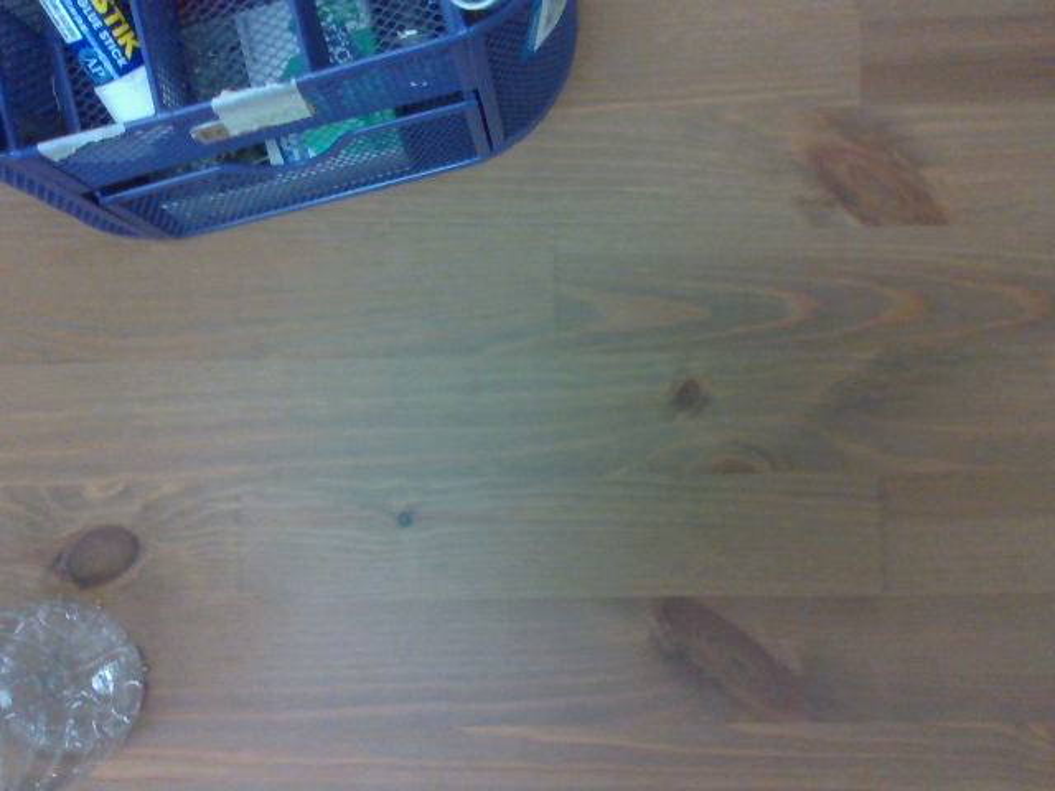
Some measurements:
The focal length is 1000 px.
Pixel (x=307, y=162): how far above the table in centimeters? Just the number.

4.2

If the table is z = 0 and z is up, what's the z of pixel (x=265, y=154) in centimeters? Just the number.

4.8

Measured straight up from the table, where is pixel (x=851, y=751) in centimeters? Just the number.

0.0

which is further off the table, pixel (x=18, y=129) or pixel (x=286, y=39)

pixel (x=18, y=129)

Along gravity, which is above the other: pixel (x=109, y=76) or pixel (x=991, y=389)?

pixel (x=109, y=76)

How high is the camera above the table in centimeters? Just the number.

37.8

